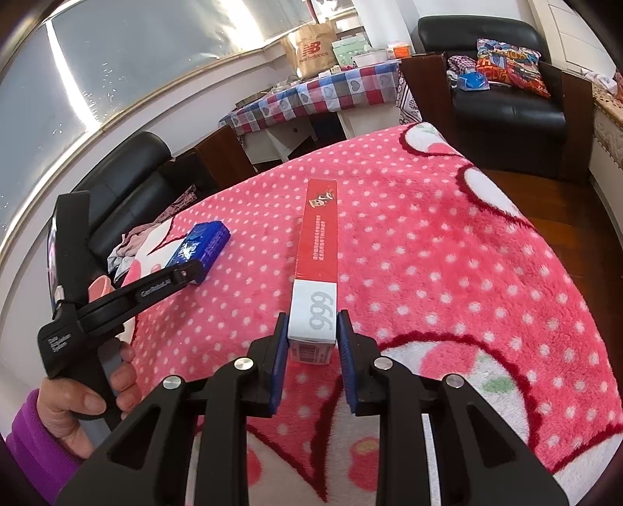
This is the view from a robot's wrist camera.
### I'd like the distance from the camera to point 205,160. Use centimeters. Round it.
About 74 centimeters from the camera.

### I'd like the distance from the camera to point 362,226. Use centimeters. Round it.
About 20 centimeters from the camera.

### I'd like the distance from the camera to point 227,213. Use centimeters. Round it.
About 31 centimeters from the camera.

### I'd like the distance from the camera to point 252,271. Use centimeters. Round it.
About 21 centimeters from the camera.

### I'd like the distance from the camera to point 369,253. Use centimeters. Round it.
About 18 centimeters from the camera.

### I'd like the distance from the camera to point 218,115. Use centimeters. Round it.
About 145 centimeters from the camera.

